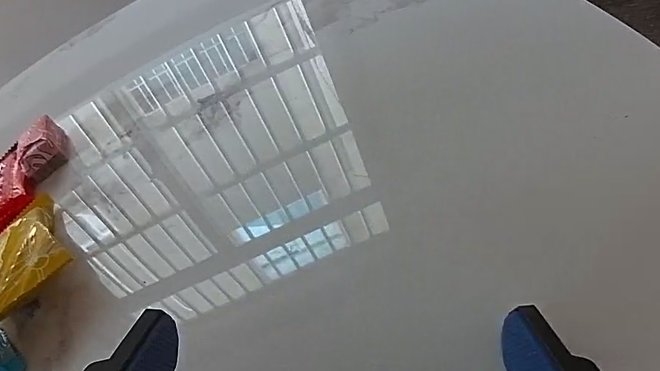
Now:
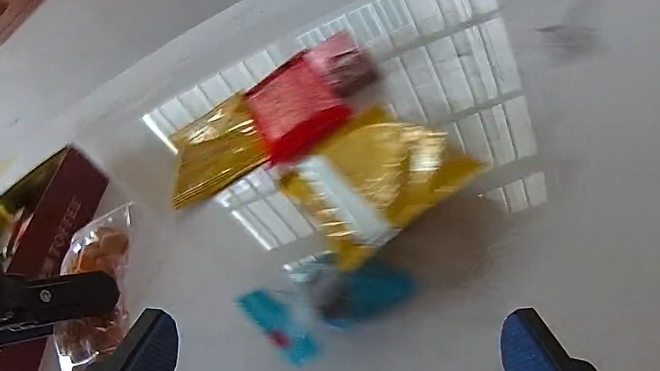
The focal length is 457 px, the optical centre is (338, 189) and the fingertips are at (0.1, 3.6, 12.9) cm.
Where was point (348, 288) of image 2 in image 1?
out of view
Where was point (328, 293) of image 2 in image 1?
out of view
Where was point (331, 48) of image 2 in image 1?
[30, 136]
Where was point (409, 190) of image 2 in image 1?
[16, 284]
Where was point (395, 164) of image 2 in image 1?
[16, 259]
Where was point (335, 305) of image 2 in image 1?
out of view
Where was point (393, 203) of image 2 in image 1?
[1, 296]
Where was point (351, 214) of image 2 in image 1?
out of view
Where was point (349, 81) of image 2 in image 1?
[35, 169]
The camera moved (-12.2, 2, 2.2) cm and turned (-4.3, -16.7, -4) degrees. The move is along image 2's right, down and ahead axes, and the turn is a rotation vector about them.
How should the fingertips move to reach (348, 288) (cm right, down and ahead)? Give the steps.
In image 1: out of view, so can't triangulate
Depth by eye ≈ 16.4 cm
Right of the camera = (x − centre x) × depth ÷ focal length = (348 − 338) × 16.4 ÷ 457 = 0.4 cm
Down from the camera = (y − centre y) × depth ÷ focal length = (288 − 189) × 16.4 ÷ 457 = 3.6 cm
Offset = (right, down, depth) − fingertips = (0.4, 3.6, 16.4) − (0.1, 3.6, 12.9) = (0.3, 0.0, 3.5) cm
Would the fingertips close on that exact spot? no
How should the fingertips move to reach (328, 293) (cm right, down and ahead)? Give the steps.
In image 1: out of view, so can't triangulate
Depth by eye ≈ 16.3 cm
Right of the camera = (x − centre x) × depth ÷ focal length = (328 − 338) × 16.3 ÷ 457 = -0.4 cm
Down from the camera = (y − centre y) × depth ÷ focal length = (293 − 189) × 16.3 ÷ 457 = 3.7 cm
Offset = (right, down, depth) − fingertips = (-0.4, 3.7, 16.3) − (0.1, 3.6, 12.9) = (-0.5, 0.1, 3.4) cm
Would the fingertips close on that exact spot? no
